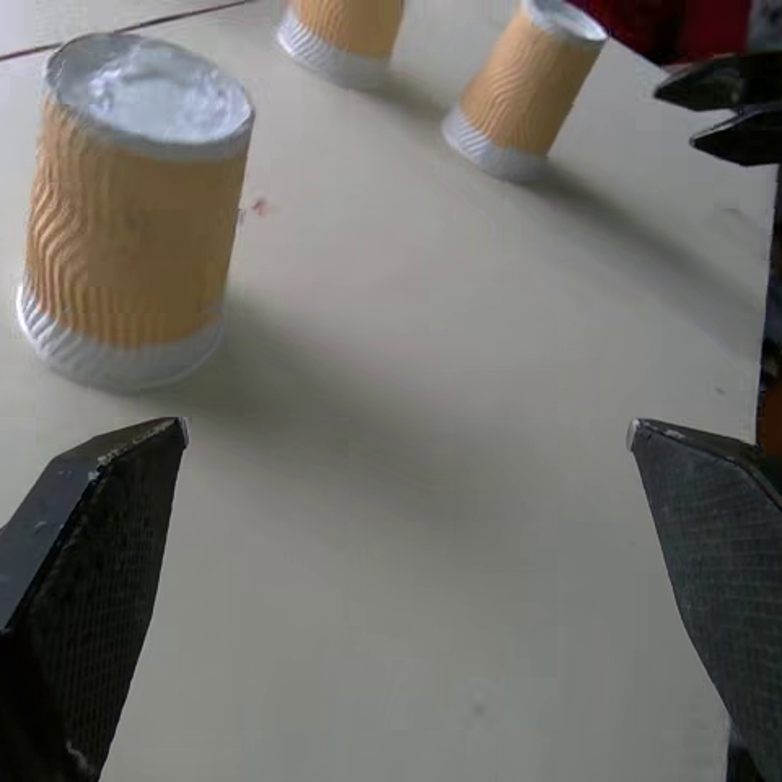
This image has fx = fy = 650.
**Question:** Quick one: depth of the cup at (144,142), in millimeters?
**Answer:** about 167 millimeters

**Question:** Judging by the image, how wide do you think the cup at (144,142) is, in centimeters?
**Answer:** about 5.9 centimeters

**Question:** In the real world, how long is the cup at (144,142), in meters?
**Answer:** about 0.108 meters

